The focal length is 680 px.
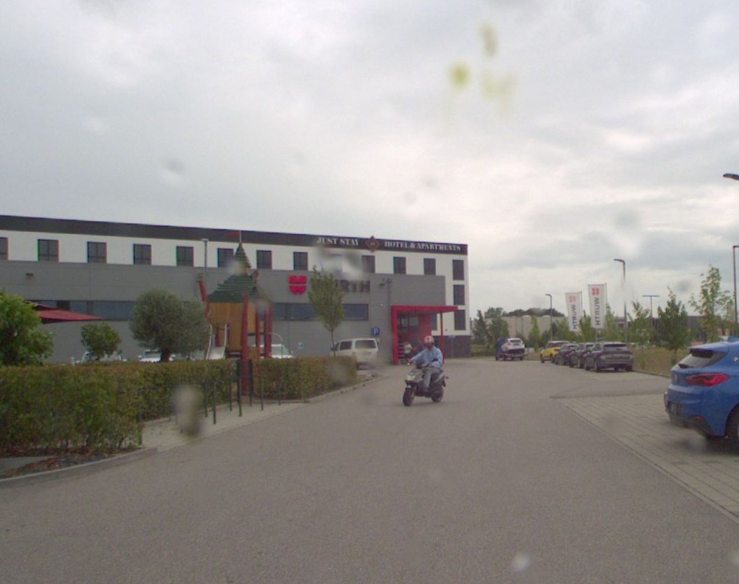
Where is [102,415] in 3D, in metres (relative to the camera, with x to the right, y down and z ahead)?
(-3.44, 1.64, 9.55)

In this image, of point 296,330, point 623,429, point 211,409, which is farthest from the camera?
point 296,330

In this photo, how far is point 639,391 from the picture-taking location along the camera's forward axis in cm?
1800

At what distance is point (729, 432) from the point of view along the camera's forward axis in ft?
26.6

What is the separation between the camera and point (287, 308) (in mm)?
48161

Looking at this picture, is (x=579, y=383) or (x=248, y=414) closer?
(x=248, y=414)

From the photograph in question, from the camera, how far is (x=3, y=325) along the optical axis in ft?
36.3

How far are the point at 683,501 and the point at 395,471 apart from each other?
328 cm

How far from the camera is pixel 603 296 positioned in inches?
2284

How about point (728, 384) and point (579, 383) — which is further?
point (579, 383)

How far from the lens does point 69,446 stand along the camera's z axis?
32.6 ft

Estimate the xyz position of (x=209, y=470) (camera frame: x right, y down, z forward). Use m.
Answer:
(-1.82, 2.11, 8.30)

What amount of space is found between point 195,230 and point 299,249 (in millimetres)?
11101

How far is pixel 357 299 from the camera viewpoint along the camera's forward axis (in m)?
49.9

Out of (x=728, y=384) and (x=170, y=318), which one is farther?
(x=170, y=318)

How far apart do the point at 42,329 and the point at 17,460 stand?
319 cm

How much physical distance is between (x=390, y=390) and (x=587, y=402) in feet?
26.9

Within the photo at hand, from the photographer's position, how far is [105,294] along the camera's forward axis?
4416 centimetres

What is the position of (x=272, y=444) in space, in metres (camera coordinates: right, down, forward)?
(-1.37, 2.26, 10.35)

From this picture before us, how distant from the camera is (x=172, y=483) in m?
7.72

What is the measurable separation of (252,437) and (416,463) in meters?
3.81

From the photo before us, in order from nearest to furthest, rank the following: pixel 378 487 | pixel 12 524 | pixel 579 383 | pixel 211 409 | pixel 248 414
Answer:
pixel 12 524
pixel 378 487
pixel 248 414
pixel 211 409
pixel 579 383

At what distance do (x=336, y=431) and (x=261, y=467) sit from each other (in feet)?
11.4
